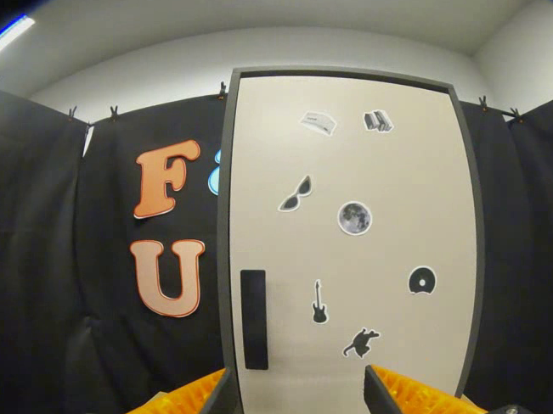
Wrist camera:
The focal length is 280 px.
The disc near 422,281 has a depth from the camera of 32.2 cm.
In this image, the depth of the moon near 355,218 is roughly 34.5 cm.
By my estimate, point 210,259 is 84.1 cm from the camera.
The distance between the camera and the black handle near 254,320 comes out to 29.9 cm.
